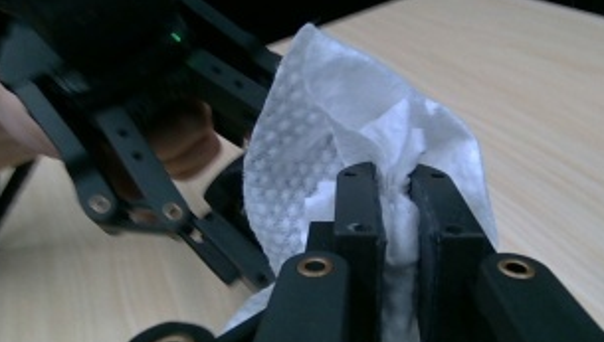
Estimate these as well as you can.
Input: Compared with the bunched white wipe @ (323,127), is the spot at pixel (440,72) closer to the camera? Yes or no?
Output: no
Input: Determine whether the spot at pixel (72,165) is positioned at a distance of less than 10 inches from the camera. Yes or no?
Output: yes
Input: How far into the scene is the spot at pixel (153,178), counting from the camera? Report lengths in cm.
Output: 15.0 centimeters
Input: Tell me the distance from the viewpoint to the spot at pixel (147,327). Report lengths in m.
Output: 0.255 meters
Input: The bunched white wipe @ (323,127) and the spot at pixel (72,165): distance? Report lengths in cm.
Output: 8.8 centimeters
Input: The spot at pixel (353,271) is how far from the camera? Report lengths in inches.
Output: 2.8 inches
